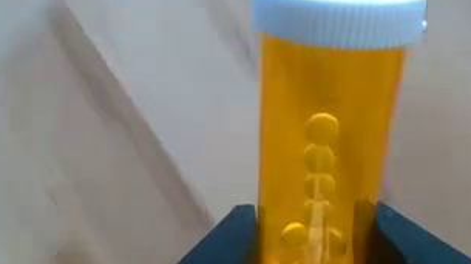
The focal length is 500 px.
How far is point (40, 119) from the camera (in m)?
0.175
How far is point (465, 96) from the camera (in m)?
0.140
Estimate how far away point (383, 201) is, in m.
0.146
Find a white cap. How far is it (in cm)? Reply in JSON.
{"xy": [325, 6], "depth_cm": 7.5}
